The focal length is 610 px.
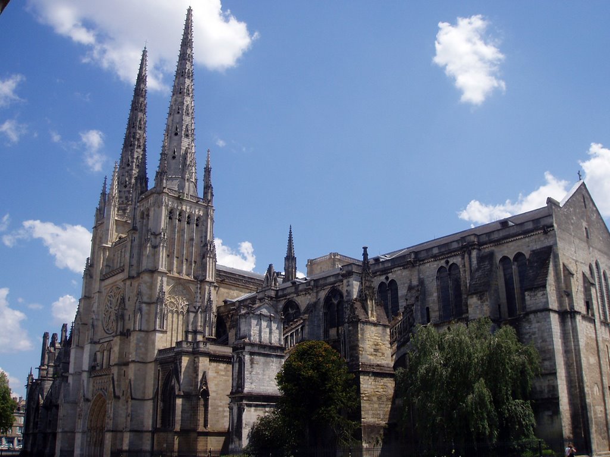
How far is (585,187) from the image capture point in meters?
35.0

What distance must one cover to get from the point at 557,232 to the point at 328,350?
13.1 m

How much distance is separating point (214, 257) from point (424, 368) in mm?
28594

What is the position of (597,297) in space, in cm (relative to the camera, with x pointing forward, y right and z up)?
(3216, 1545, -367)

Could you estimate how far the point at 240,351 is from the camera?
3338 cm

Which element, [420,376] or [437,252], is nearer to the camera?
[420,376]

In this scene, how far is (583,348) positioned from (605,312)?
5652 mm

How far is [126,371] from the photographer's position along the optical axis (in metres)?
44.8

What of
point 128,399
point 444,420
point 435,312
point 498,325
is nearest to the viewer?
point 444,420

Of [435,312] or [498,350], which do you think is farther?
[435,312]

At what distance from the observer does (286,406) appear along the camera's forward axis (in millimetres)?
28578

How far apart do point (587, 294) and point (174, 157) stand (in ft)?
115

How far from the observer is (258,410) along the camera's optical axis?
32562mm

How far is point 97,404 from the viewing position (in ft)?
158

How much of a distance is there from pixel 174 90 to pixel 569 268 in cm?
3930

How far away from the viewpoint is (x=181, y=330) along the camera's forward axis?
155 feet

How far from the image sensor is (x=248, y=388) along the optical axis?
3284cm

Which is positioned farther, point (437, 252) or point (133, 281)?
point (133, 281)

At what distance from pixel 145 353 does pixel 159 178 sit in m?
14.4

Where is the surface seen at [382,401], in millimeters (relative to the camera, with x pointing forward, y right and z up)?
(28438, 3608, -8121)

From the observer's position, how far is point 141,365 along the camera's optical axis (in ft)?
145

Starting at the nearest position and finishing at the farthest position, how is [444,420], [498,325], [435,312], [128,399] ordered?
[444,420] → [498,325] → [435,312] → [128,399]

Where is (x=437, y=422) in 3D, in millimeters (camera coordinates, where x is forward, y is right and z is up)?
(24453, 5330, -7822)
